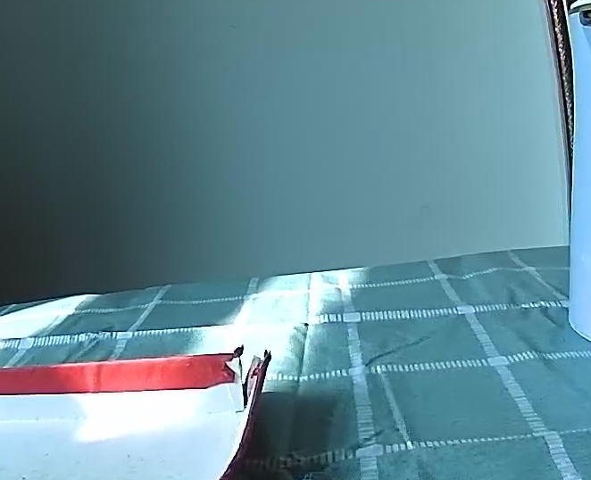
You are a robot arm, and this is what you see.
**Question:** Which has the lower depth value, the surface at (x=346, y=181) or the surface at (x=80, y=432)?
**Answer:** the surface at (x=80, y=432)

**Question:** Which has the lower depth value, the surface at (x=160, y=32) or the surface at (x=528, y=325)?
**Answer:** the surface at (x=528, y=325)

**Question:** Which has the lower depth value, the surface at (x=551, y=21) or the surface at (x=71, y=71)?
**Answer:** the surface at (x=551, y=21)

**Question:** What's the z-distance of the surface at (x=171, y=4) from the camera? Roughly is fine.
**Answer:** 117 centimetres

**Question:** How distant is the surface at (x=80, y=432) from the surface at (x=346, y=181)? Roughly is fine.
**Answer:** 85 centimetres

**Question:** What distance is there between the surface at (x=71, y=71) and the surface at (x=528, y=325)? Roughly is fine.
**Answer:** 106 centimetres

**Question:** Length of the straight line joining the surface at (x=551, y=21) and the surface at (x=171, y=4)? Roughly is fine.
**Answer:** 66 centimetres

